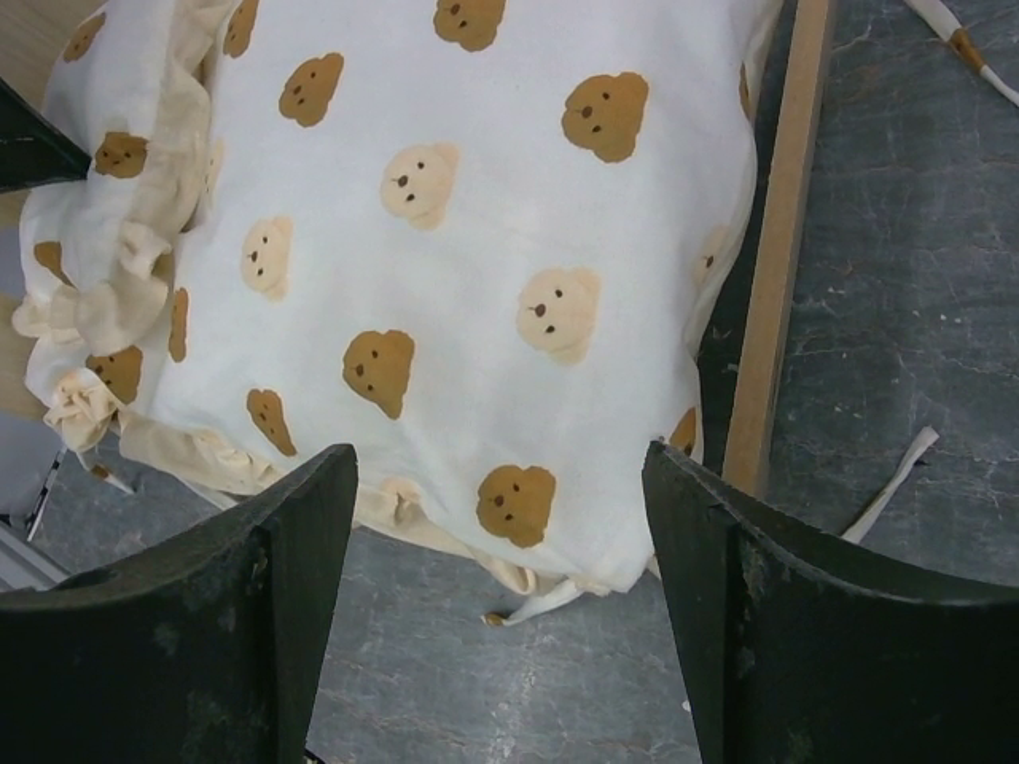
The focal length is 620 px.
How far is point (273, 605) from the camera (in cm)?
9.6
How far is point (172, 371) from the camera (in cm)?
33.6
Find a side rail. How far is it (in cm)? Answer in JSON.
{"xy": [776, 271], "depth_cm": 24.9}
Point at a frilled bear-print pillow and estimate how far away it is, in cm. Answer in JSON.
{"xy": [136, 239], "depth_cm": 34.0}
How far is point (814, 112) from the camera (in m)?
0.273
